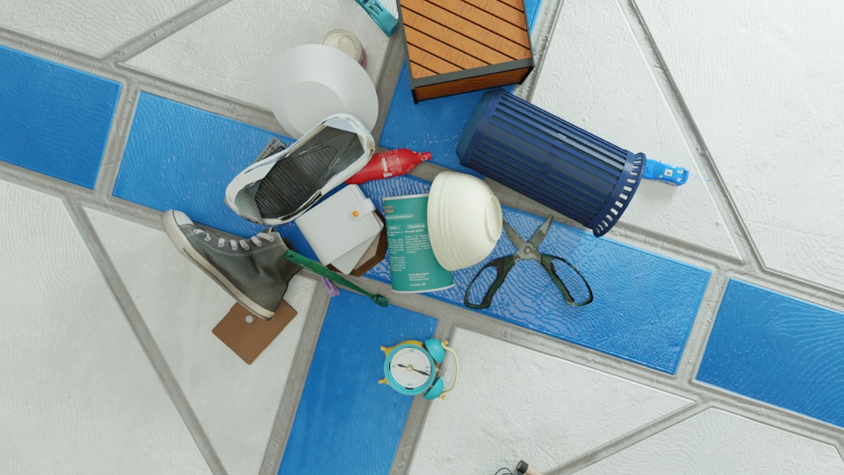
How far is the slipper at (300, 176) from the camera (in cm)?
93.5
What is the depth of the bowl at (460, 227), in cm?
89.6
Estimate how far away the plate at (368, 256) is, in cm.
97.4
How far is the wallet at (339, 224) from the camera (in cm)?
94.1
